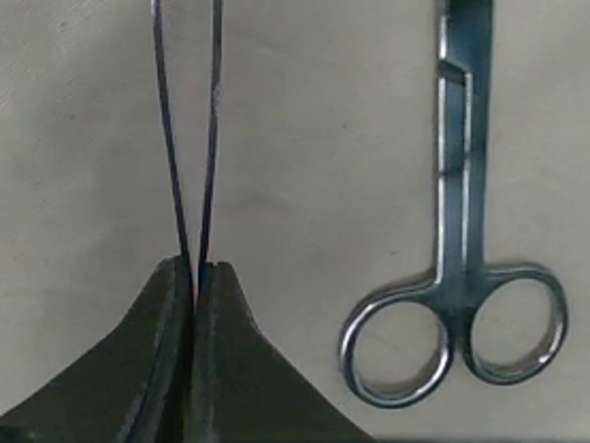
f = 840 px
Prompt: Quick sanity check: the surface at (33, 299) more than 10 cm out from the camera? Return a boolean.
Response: True

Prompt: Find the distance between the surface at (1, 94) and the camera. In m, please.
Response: Approximately 0.140 m.

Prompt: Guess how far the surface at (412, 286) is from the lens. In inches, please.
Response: Approximately 6.9 in.

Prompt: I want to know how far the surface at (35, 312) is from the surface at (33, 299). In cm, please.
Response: Approximately 0.3 cm.

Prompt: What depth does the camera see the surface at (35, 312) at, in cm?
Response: Approximately 15.6 cm.

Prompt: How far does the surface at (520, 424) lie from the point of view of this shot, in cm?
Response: Approximately 19.8 cm.

